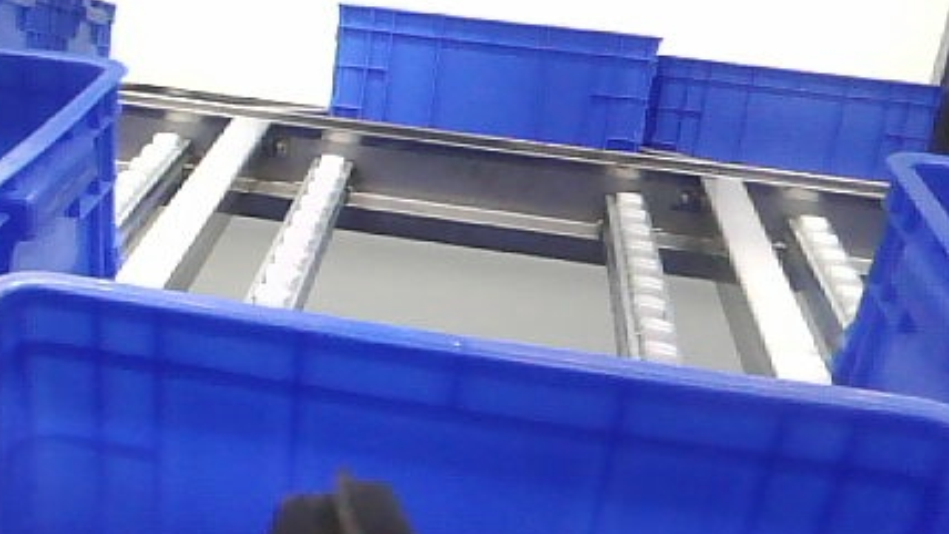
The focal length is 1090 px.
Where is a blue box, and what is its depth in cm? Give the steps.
Position in the image: (471, 76)
Endpoints: (335, 61), (648, 94)
Size in the image = sqrt((648 - 335)^2 + (94 - 61)^2) = 315 px
True size ≈ 42.1 cm
Depth = focal length * true size / size in the image = 1090 * 42.1 / 315 = 145.7 cm
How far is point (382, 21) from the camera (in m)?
1.48
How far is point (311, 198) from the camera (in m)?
1.04
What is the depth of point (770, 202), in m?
1.08
